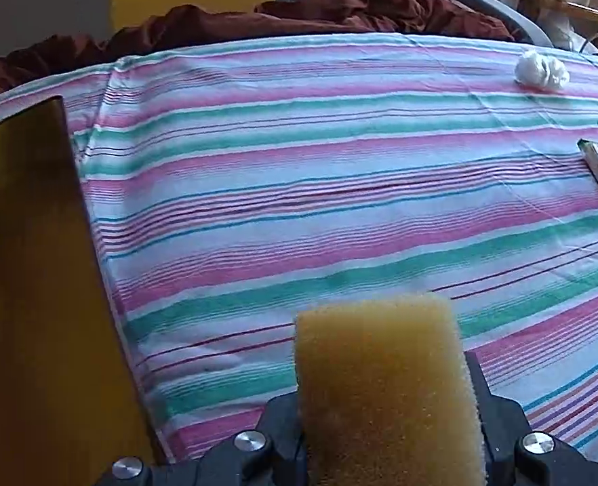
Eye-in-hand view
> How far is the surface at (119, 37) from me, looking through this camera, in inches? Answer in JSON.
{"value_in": 17}
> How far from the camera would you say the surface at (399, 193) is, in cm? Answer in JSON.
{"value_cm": 27}
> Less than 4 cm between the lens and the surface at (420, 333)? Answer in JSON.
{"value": false}
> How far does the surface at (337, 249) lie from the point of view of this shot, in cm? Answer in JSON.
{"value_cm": 23}
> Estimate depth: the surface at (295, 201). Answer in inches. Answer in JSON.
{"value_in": 10}
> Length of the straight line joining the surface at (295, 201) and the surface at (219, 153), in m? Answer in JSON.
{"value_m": 0.07}
